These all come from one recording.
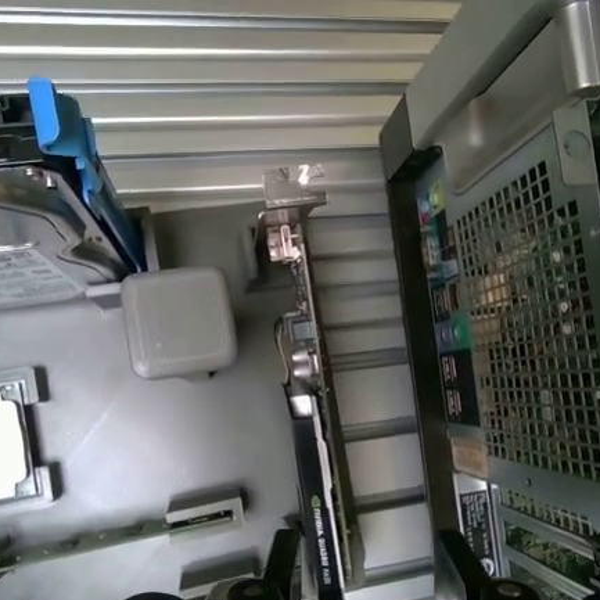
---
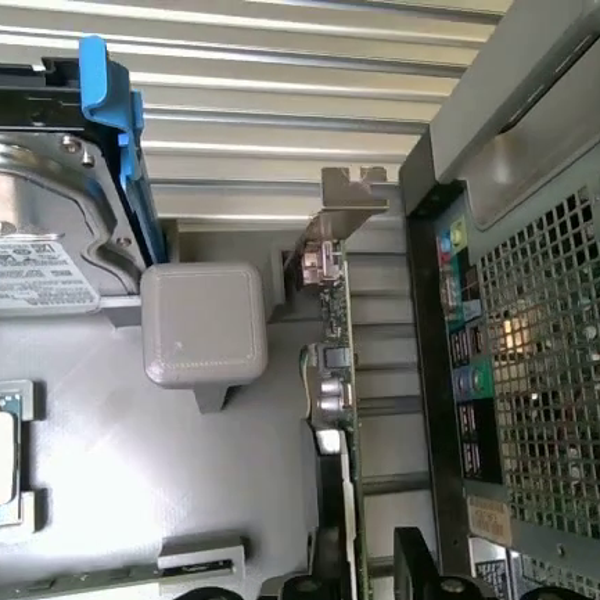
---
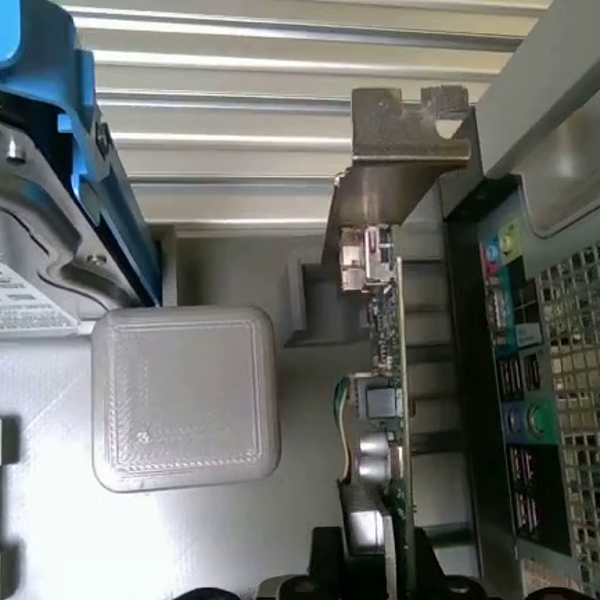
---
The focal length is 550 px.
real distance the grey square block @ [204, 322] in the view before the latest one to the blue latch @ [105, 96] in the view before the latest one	0.053 m
